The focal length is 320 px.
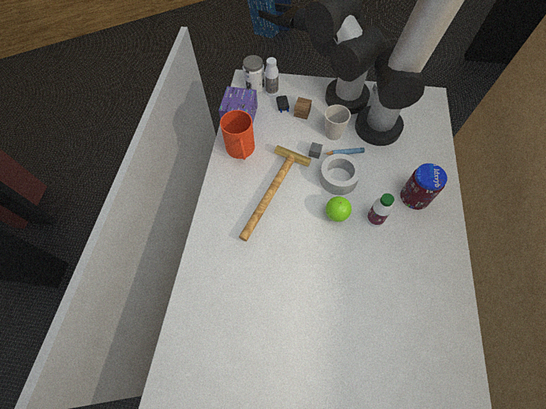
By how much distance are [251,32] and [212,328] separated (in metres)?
2.48

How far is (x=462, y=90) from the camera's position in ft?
7.38

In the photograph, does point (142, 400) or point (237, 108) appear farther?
point (237, 108)

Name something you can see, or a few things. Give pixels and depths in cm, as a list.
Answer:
- jar (423, 186): 78.7 cm
- cube (302, 108): 99.9 cm
- bottle (380, 210): 78.2 cm

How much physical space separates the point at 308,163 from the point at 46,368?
752mm

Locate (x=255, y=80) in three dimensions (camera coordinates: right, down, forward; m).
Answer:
(-0.056, -0.402, 1.035)

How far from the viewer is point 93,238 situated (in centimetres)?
70.4

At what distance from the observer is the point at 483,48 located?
228.6 cm

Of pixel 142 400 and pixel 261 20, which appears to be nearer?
pixel 142 400

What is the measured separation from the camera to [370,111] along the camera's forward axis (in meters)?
0.95

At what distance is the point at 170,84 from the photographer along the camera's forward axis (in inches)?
38.32

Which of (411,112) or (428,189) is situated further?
(411,112)

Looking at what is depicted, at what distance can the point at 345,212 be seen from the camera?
0.82 meters

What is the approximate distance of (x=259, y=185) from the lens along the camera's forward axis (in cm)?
92.3

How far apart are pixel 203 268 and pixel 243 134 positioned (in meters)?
0.37

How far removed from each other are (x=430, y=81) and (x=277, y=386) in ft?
7.66

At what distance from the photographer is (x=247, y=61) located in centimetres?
101.2

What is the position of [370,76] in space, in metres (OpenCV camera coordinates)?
(0.710, -0.928, 2.326)
